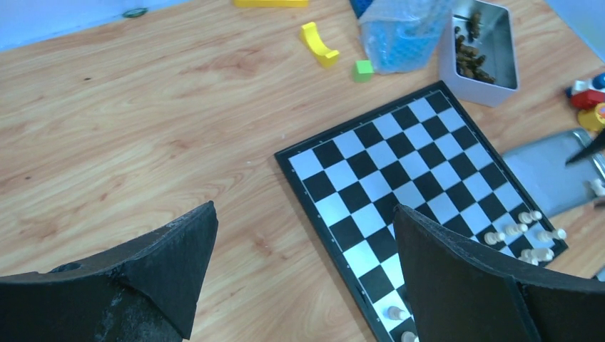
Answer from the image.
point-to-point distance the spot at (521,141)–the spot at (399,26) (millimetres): 291
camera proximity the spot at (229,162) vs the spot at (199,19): spot at (229,162)
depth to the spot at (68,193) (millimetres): 383
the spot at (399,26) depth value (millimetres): 459
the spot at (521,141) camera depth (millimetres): 525
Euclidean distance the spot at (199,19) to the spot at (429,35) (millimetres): 372
